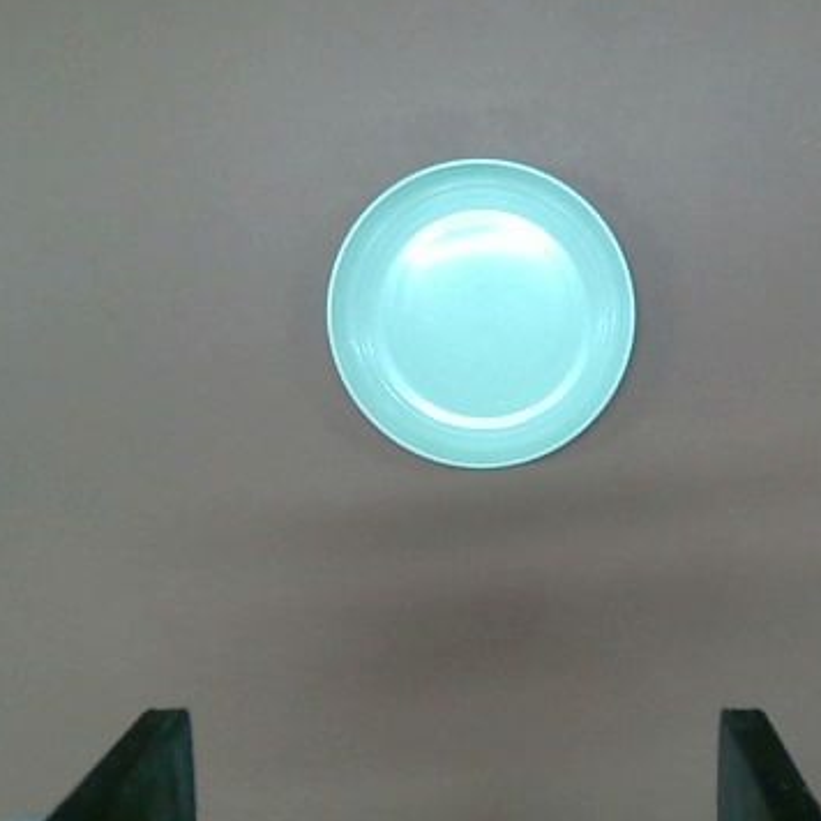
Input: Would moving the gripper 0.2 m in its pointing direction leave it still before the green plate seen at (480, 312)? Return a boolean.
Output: true
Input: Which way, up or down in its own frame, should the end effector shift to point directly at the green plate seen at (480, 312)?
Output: up
